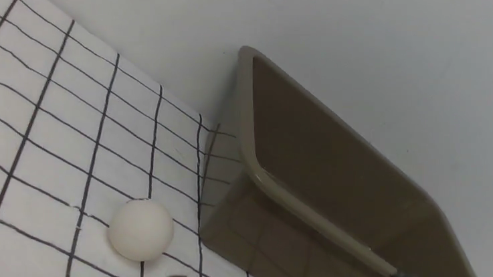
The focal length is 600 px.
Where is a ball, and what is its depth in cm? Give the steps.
Location: (142, 225)
Edges: (108, 230), (172, 230)
Span in pixels = 172 - 108 = 64 px
True span ≈ 3.9 cm
Depth = focal length · true span / span in pixels = 600 · 3.9 / 64 = 36.6 cm
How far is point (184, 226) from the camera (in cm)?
45.5
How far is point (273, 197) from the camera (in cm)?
39.5
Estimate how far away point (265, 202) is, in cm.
41.6
